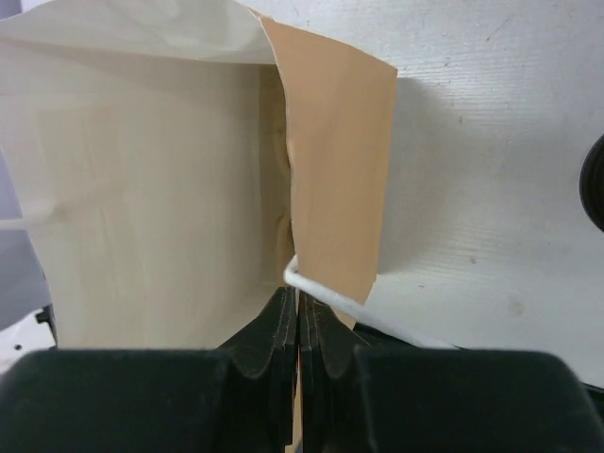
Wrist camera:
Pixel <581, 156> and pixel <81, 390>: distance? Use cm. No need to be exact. 37 cm
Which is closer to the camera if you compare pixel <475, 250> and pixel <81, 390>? pixel <81, 390>
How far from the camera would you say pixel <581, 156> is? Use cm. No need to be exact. 29 cm
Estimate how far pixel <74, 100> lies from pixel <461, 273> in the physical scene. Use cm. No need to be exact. 34 cm
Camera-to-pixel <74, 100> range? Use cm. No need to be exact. 15 cm
